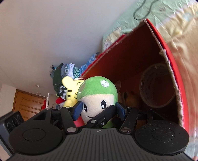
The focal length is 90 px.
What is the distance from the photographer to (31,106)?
1919 millimetres

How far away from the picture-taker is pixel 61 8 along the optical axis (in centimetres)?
37.4

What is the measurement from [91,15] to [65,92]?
1.975ft

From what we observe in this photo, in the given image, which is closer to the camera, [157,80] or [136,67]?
[157,80]

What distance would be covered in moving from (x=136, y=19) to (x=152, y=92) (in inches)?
12.50

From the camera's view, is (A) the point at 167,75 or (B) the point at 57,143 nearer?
(B) the point at 57,143

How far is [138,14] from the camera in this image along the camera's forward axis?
0.306 meters

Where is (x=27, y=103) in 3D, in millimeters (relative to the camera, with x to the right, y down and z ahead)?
(-1928, 623, 1863)

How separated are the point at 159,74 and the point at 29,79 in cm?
168.7

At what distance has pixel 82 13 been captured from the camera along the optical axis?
1.387 ft

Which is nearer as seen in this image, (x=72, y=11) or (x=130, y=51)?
(x=130, y=51)

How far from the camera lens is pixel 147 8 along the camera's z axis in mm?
262

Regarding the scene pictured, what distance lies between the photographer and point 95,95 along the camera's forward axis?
0.130 m

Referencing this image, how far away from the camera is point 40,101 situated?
2105 mm

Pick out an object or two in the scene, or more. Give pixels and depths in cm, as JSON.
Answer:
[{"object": "round cardboard tube", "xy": [157, 86], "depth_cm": 19.4}]

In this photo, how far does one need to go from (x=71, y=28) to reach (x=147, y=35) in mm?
530

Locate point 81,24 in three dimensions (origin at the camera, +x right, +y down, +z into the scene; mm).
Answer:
(-111, -346, 497)

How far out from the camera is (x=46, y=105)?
1112 millimetres
